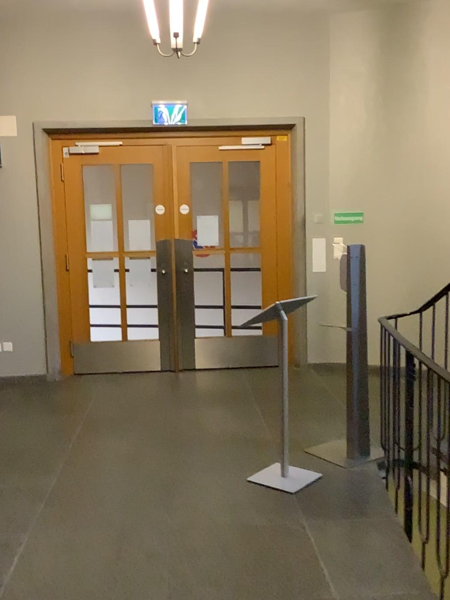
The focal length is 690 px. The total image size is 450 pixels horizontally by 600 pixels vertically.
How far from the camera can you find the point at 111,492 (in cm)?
386

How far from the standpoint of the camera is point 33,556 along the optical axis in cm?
313

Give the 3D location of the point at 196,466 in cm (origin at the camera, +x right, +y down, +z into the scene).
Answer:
(-18, 103, 424)

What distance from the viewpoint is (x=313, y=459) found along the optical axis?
432 cm

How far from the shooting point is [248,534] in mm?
3338

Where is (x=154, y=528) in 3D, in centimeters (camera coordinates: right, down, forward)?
(-35, 113, 342)

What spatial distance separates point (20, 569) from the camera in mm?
3019

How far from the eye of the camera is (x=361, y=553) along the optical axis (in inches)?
122

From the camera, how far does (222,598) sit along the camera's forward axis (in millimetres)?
2775

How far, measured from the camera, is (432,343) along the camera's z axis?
4.01 metres

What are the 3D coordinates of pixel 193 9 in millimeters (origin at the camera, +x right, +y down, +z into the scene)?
(-203, -1850, 4352)

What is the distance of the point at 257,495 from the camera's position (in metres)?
3.80
